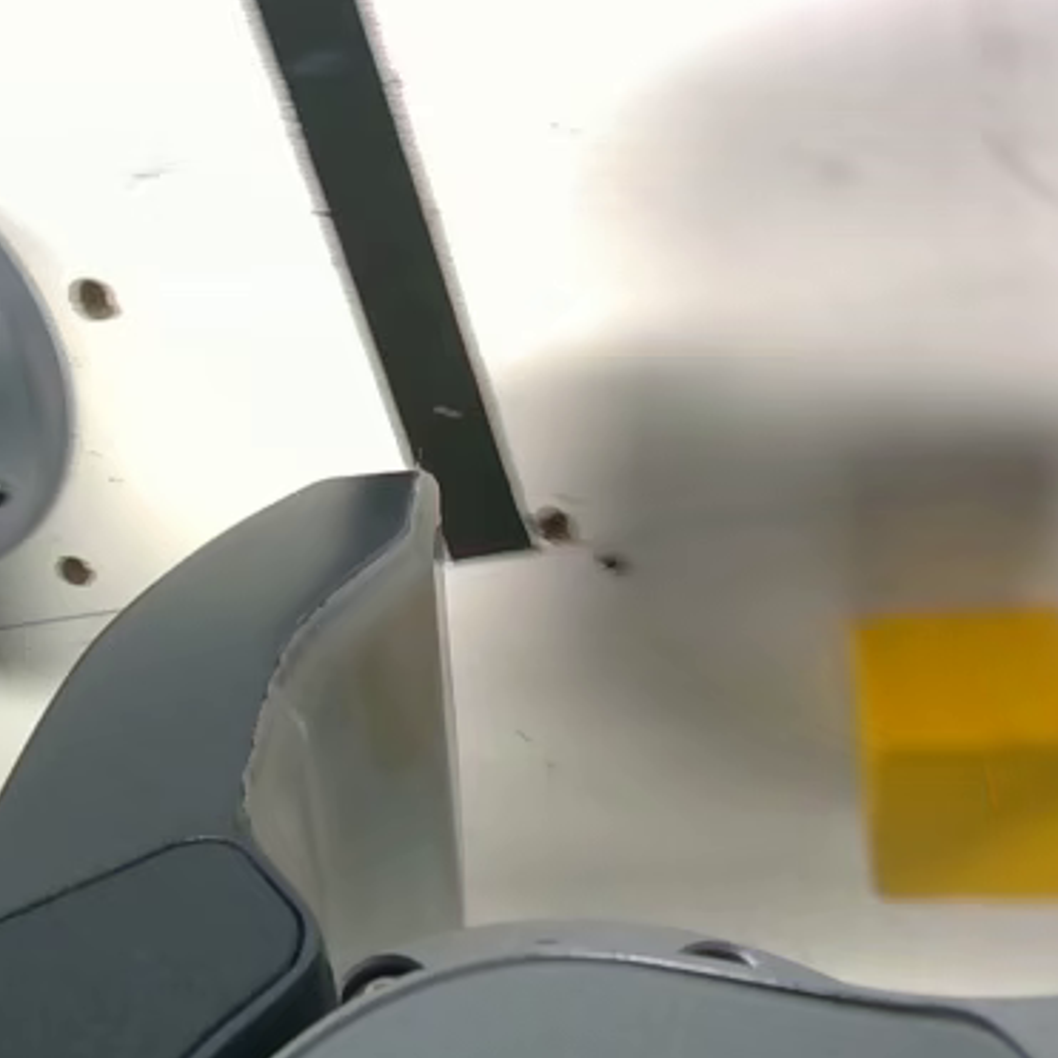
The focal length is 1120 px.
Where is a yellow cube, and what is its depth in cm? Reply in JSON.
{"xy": [982, 745], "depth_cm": 19.2}
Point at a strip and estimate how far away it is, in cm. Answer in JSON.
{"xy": [369, 218], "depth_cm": 20.3}
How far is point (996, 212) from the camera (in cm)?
18.1
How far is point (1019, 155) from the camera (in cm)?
17.5
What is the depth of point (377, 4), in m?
0.182
